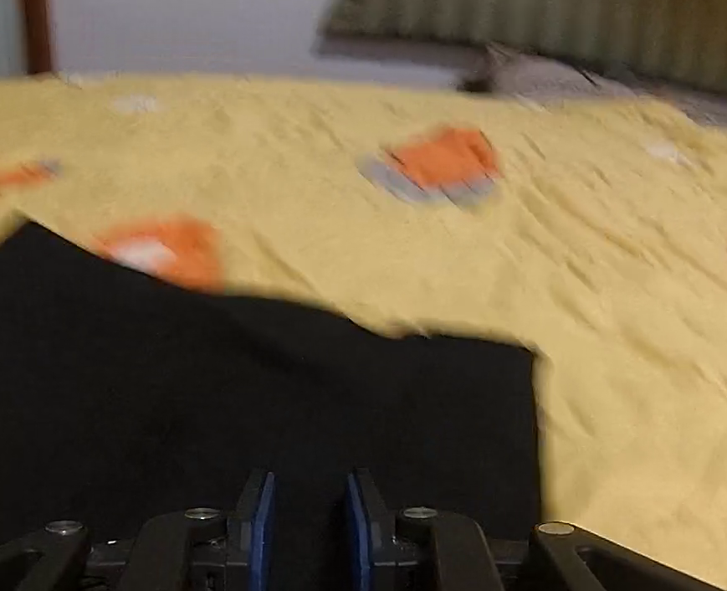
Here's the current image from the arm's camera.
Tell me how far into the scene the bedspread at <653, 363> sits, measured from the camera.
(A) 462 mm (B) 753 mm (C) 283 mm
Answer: C
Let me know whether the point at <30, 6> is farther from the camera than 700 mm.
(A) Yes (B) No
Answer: A
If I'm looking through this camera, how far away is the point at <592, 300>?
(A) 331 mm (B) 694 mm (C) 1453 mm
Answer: A
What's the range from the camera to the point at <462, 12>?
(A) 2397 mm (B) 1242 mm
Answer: B
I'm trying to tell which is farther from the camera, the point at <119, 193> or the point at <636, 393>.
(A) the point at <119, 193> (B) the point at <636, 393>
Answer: A
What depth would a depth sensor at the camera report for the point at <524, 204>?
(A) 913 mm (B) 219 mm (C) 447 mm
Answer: C
